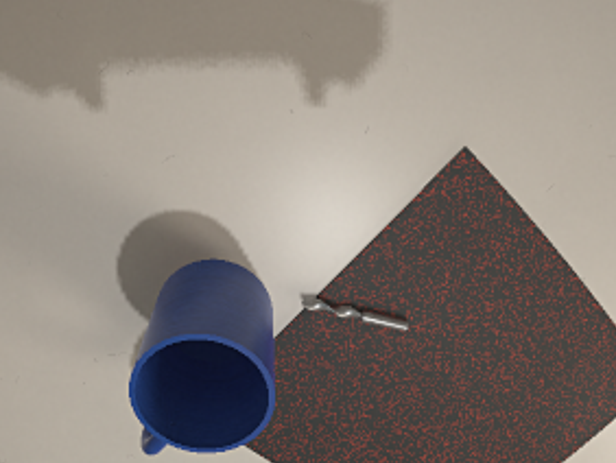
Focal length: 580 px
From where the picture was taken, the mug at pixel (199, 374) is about 34.0 cm away.
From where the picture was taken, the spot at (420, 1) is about 29.5 cm away.
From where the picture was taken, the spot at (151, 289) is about 34.1 cm away.
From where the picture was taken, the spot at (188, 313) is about 27.4 cm away.
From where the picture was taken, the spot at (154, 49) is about 29.4 cm away.
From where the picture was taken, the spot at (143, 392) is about 28.0 cm away.
